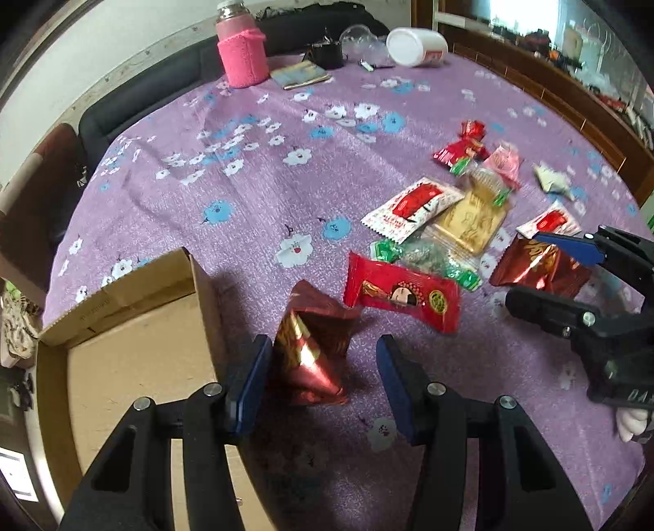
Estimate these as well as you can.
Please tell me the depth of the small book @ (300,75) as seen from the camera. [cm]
32.1
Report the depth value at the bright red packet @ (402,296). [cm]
12.4
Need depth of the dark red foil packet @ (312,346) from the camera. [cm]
10.6
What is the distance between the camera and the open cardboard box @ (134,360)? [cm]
13.3
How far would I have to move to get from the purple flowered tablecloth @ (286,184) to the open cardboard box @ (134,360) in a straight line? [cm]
17.9
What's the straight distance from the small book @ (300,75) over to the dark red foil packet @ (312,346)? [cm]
42.3
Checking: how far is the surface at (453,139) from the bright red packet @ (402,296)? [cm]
19.2
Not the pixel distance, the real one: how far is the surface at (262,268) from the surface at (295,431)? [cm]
10.1
